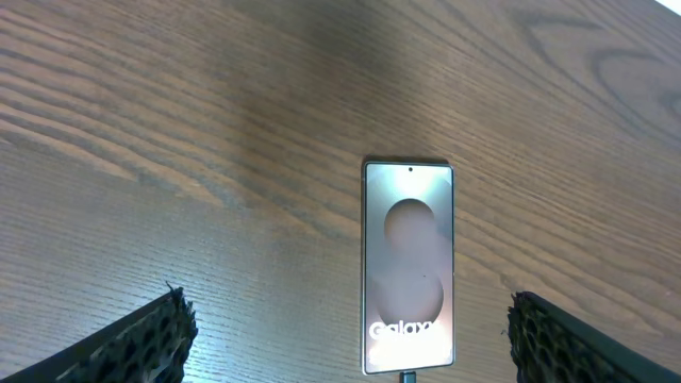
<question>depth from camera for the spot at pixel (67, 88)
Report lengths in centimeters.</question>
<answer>About 22.2 centimeters</answer>
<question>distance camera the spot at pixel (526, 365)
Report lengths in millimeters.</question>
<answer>About 90 millimeters</answer>
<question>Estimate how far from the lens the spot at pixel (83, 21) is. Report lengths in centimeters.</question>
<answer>About 22.7 centimeters</answer>
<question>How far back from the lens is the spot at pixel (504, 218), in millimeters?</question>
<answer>About 307 millimeters</answer>
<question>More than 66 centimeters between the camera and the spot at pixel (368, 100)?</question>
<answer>No</answer>
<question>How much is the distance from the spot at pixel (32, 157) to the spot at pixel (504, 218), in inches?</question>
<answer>About 14.0 inches</answer>
